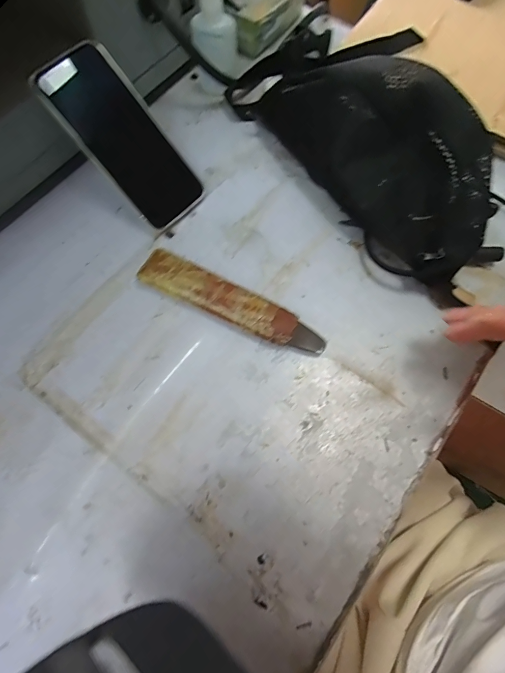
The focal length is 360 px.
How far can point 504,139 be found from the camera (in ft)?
1.287

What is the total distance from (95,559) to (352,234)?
0.373m

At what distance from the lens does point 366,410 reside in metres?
0.316

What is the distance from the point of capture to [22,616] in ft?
0.860

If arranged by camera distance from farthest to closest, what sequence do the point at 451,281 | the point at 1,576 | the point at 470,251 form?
the point at 451,281 → the point at 470,251 → the point at 1,576

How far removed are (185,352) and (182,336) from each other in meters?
0.016

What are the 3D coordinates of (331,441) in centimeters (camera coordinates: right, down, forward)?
(6.8, 9.1, 30.9)

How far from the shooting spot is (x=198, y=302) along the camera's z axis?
1.101ft

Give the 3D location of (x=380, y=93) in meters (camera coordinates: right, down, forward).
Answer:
(0.110, -0.210, 0.310)

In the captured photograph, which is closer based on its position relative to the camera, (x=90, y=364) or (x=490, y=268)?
(x=90, y=364)

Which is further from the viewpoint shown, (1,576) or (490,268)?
(490,268)

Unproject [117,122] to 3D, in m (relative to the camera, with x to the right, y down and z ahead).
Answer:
(-0.130, -0.205, 0.344)

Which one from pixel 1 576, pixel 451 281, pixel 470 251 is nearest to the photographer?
pixel 1 576

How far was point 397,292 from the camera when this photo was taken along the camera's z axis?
0.355 m

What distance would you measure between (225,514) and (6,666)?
0.179 m

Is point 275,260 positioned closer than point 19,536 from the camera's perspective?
No

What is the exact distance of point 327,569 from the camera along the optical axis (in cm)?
27.6

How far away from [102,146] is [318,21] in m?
0.374

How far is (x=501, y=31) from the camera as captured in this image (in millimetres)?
438

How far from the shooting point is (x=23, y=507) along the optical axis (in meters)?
0.289

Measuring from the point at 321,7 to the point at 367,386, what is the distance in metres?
0.522

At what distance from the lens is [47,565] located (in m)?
0.274

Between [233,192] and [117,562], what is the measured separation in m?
0.369
